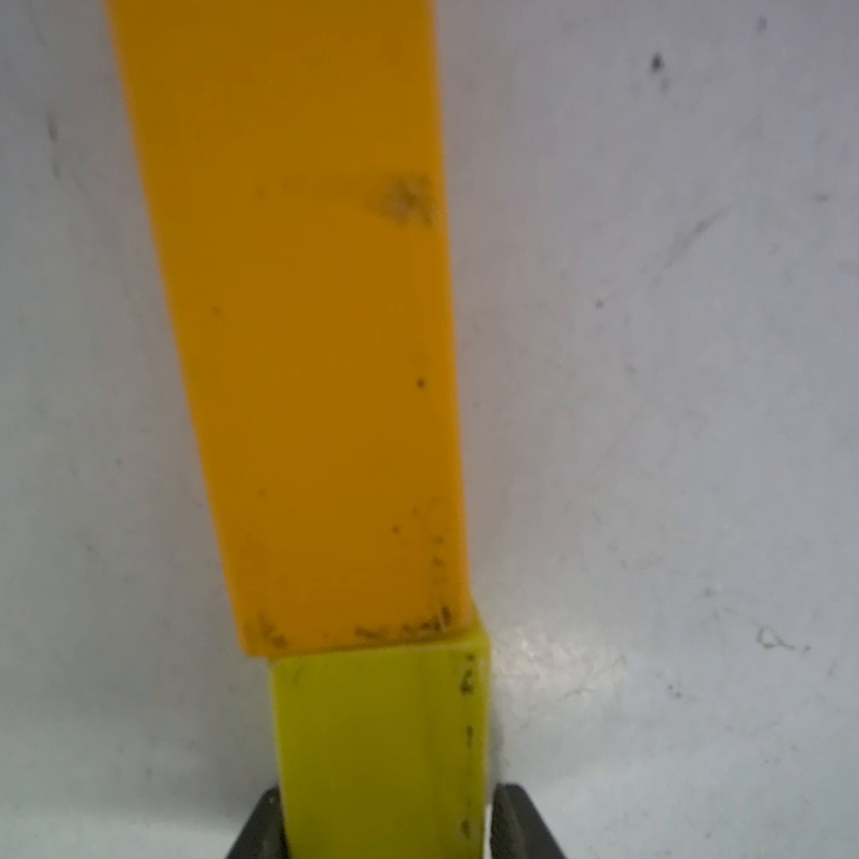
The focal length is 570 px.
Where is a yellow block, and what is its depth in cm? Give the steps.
Position in the image: (379, 712)
Endpoints: (284, 811), (484, 811)
Apparent span = 484 - 284 = 200 px
True span: about 2.7 cm
Distance from the camera = focal length * true span / apparent span = 570 * 2.7 / 200 = 7.7 cm
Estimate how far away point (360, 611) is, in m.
0.067
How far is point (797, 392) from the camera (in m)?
0.076
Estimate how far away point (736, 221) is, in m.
0.068
